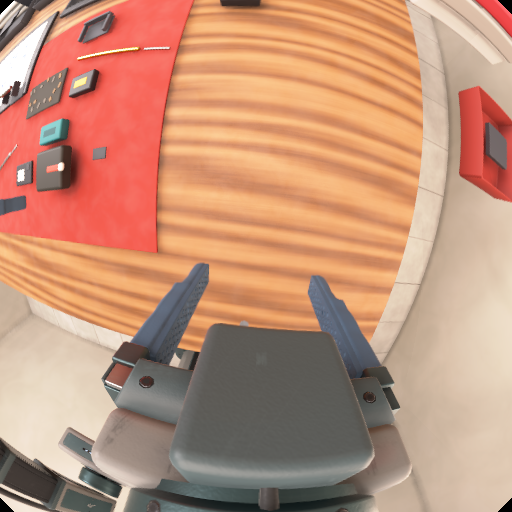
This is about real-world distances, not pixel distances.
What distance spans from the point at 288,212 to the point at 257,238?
0.068 metres

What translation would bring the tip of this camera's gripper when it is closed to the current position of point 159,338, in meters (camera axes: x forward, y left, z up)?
(-0.088, 0.044, -0.017)

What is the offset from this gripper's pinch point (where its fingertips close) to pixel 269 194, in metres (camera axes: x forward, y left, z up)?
(0.164, -0.019, 0.117)

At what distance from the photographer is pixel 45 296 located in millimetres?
433

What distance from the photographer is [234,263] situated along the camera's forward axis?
0.374 m

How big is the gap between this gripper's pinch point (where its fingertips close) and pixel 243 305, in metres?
0.249

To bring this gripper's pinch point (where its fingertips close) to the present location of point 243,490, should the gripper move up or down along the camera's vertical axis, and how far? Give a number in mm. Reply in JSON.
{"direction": "down", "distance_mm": 22}

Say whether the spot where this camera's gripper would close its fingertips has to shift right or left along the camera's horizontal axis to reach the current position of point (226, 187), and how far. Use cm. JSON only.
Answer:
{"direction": "left", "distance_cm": 5.1}

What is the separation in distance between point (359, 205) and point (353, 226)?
0.039m

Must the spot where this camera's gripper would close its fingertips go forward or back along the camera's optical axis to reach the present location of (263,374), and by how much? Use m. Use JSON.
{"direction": "back", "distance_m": 0.133}

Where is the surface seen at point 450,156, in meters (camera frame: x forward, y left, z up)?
(0.859, -1.270, 0.650)

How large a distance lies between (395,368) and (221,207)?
1.761m

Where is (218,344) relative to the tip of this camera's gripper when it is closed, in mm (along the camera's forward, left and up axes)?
(-126, 11, 0)

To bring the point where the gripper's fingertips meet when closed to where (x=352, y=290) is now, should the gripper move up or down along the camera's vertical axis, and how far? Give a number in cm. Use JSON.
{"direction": "down", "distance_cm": 5.0}

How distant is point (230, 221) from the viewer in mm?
349

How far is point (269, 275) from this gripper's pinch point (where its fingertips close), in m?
0.214

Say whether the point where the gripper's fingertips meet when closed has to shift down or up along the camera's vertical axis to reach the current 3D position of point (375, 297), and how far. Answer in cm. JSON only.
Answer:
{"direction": "down", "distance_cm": 6.9}

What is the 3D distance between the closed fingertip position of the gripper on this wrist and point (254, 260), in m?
0.203

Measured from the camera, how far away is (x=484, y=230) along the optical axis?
650mm

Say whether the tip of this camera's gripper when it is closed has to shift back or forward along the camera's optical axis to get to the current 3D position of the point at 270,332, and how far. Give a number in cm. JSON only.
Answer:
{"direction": "back", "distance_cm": 12.1}
